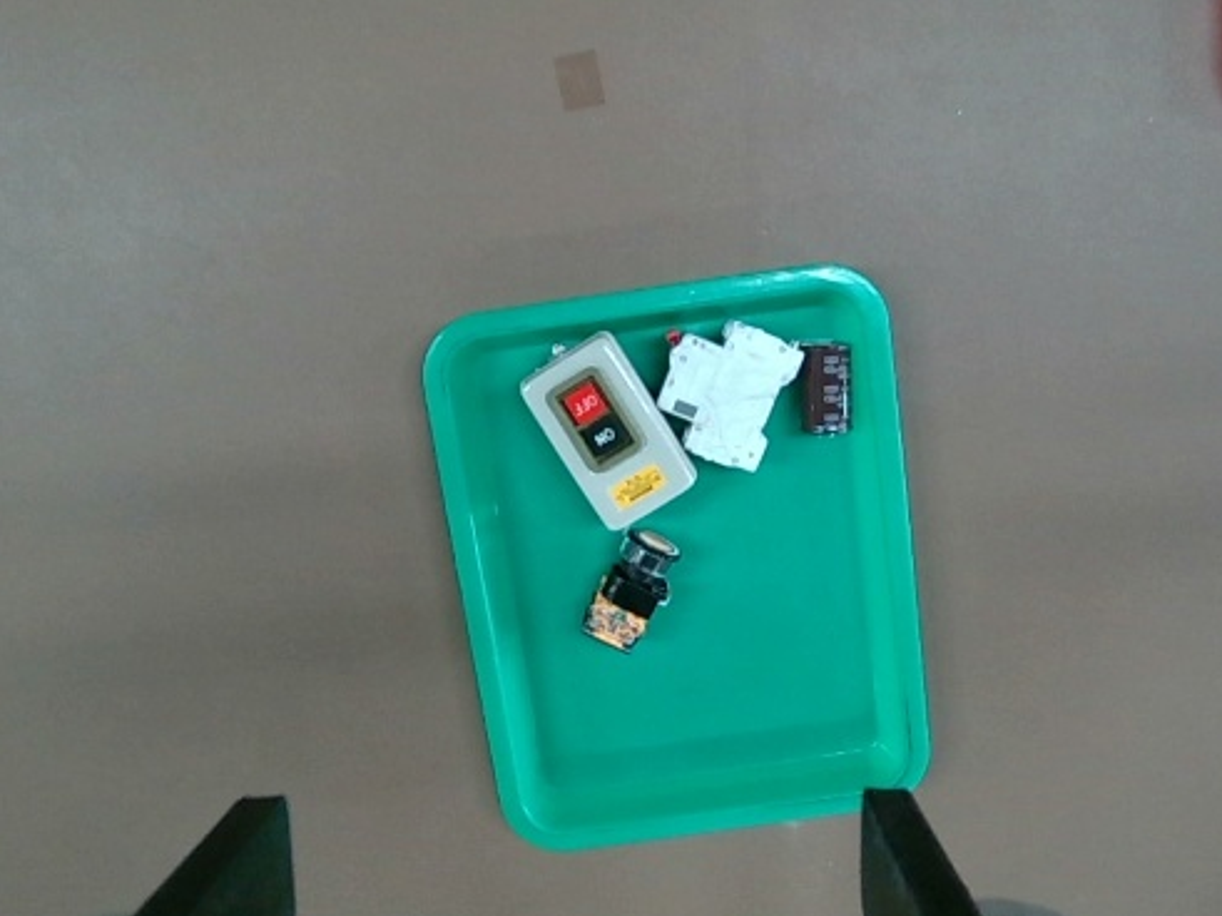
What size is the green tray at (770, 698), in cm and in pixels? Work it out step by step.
True size ≈ 33.5 cm
Edge pixels: (648, 291), (723, 828)
Size in pixels = √((723 − 648)² + (828 − 291)²) = 542 px
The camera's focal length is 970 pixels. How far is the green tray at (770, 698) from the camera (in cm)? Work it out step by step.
Depth = focal length × true size / size in pixels = 970 × 33.5 / 542 = 60.0 cm
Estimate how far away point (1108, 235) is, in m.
0.56
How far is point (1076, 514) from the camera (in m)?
0.59
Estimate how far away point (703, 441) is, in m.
0.54
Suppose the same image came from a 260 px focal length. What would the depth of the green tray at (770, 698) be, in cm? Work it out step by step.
Depth = focal length × true size / size in pixels = 260 × 33.5 / 542 = 16.1 cm
